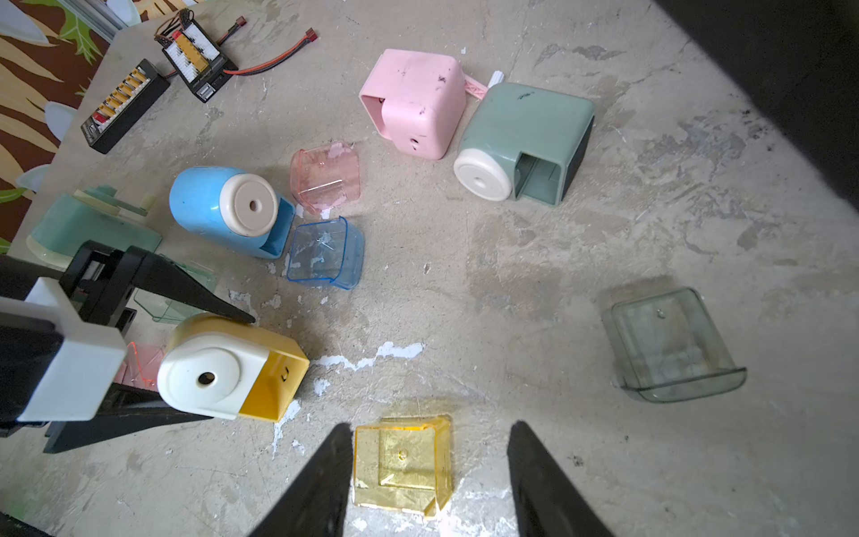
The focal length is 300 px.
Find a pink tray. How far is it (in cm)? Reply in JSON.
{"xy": [325, 179], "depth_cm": 32.0}
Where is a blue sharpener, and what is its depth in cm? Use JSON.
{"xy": [209, 209], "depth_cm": 23.8}
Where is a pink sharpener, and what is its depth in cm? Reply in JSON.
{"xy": [413, 102], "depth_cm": 24.2}
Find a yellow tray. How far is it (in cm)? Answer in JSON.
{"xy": [402, 464], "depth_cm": 21.9}
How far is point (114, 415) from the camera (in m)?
0.180
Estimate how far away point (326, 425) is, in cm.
24.3
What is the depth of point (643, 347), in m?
0.176
